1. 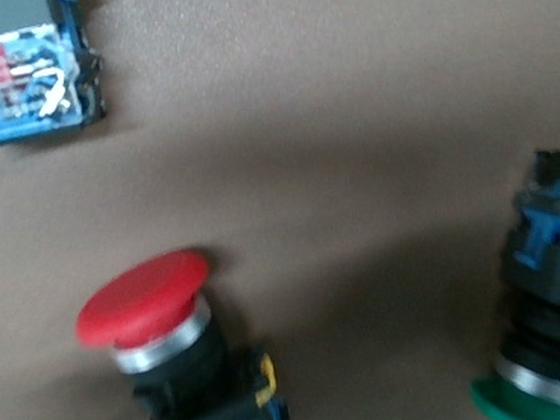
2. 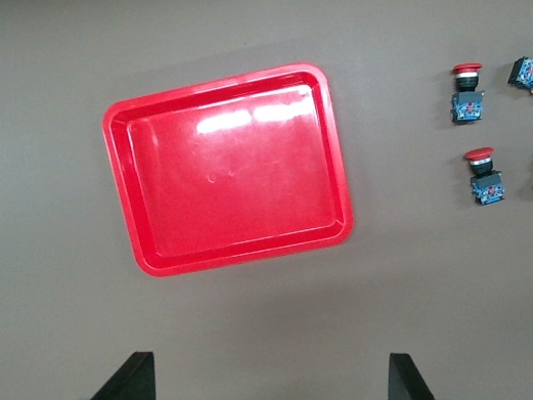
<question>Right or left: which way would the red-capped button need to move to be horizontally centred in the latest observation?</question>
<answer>Left</answer>
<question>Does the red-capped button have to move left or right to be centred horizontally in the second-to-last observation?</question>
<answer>Right</answer>
